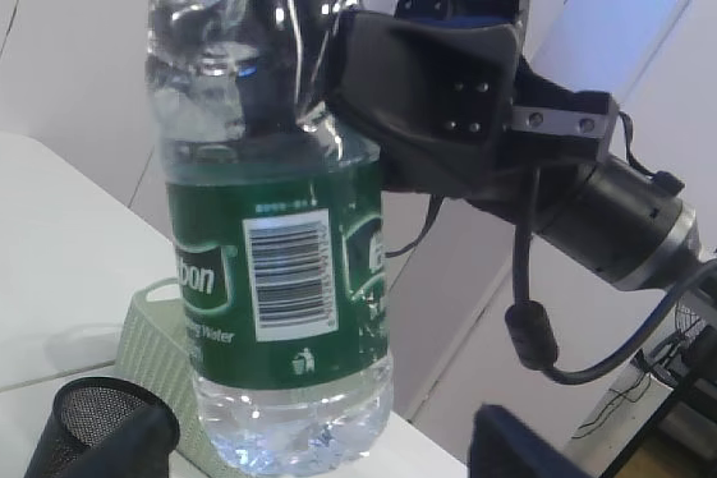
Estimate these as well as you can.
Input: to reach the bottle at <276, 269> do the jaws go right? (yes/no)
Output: no
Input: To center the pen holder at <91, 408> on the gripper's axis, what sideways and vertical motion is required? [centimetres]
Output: 14.7 centimetres left and 15.1 centimetres down
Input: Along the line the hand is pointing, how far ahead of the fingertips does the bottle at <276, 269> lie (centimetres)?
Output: 5.4 centimetres
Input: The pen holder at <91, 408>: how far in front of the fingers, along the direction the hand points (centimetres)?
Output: 25.7 centimetres
